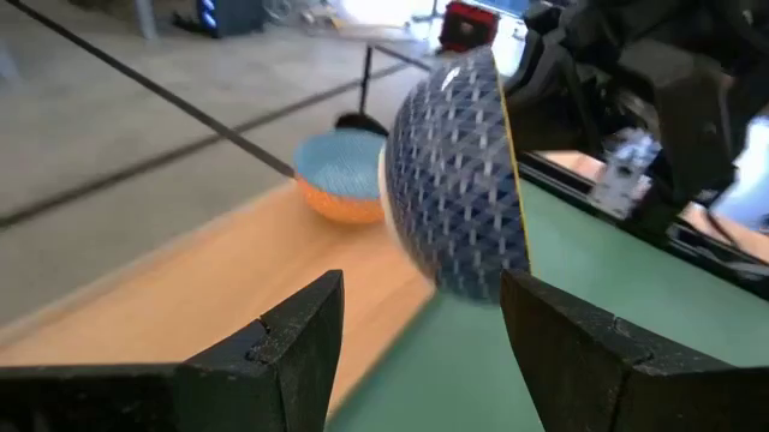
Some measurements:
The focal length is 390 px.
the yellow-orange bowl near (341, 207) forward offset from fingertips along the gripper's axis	9.9 in
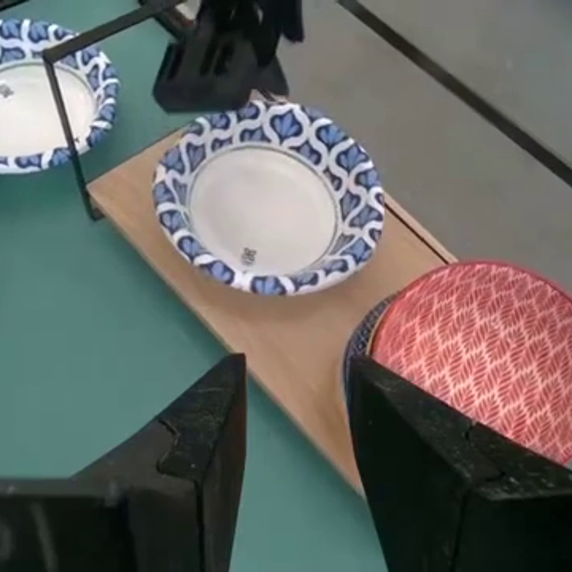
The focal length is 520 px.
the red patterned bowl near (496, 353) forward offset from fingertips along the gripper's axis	6.8 in
